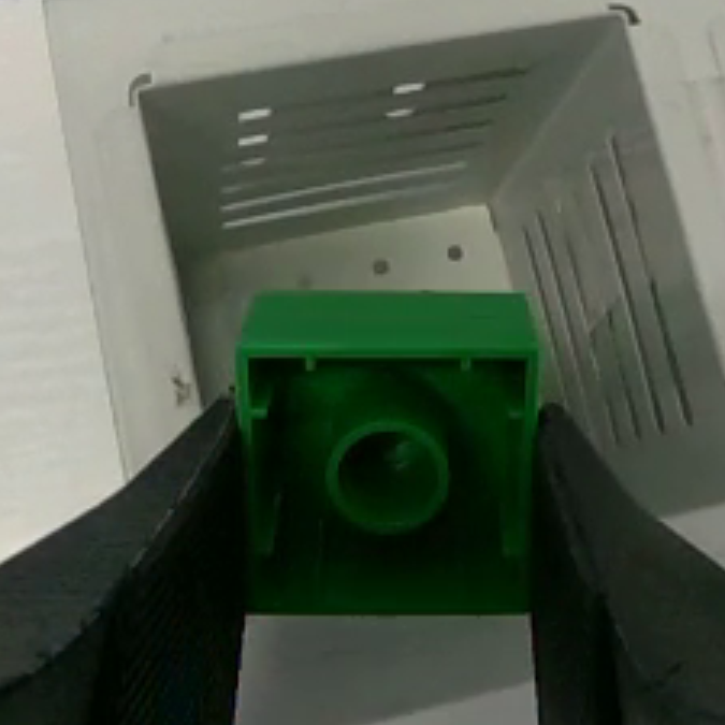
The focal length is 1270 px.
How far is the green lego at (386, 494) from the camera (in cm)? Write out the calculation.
Actual size ~ 3.5 cm
Edge pixels: (386, 294), (386, 613)
Apparent size = 613 - 294 = 319 px
Depth = focal length * actual size / apparent size = 1270 * 3.5 / 319 = 13.9 cm
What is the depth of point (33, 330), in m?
0.29
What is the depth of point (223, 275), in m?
0.28
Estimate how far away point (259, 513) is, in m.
0.13
